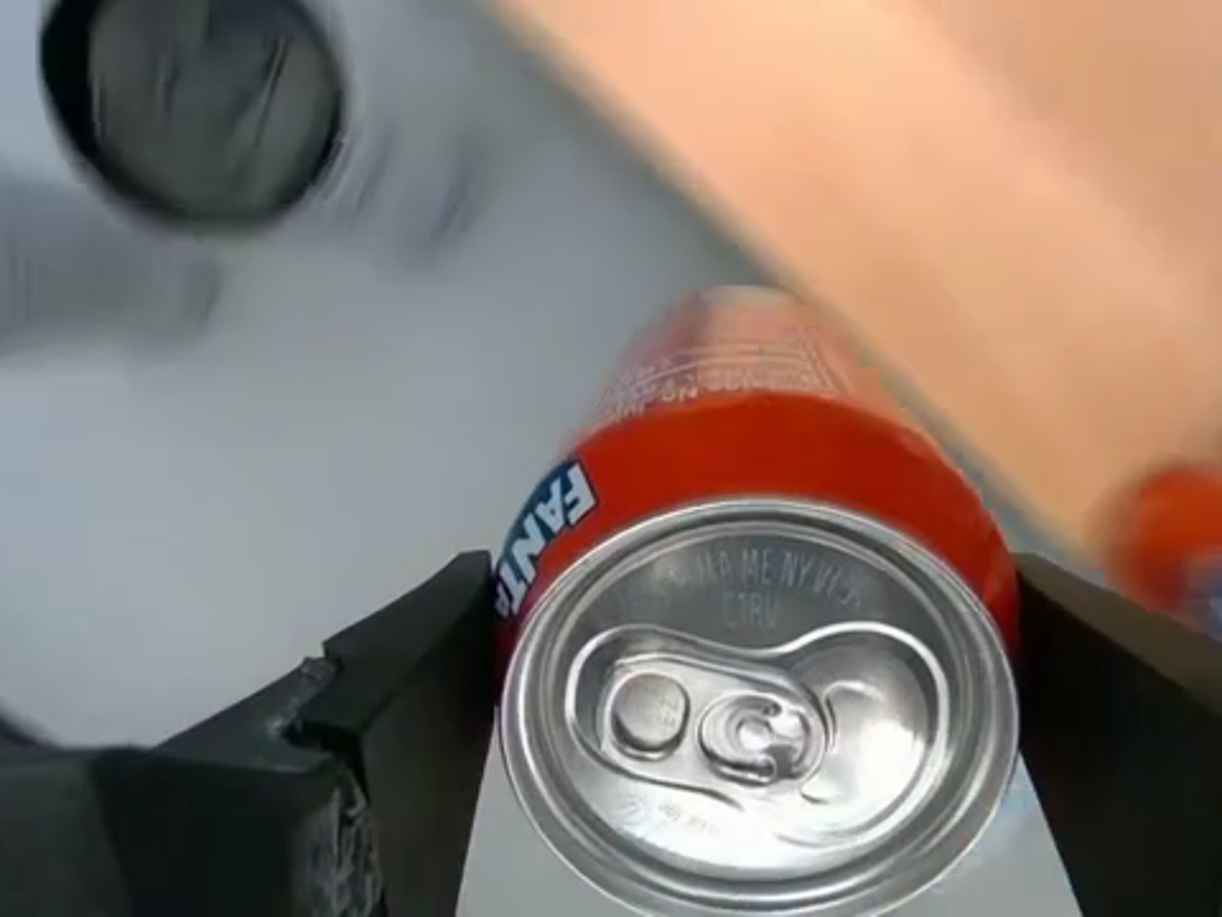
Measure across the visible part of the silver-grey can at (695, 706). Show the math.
True span ≈ 5.2 cm
Endpoints: (502, 706), (1014, 706)
Span in the image = 1014 − 502 = 512 px
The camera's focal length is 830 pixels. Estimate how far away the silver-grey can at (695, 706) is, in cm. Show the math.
Distance = focal length × true span ÷ span in the image = 830 × 5.2 ÷ 512 = 8.4 cm
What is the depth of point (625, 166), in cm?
30.4
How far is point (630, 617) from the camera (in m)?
0.083
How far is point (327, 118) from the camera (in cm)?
15.5
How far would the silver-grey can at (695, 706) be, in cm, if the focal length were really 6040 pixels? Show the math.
Distance = focal length × true span ÷ span in the image = 6040 × 5.2 ÷ 512 = 61.3 cm
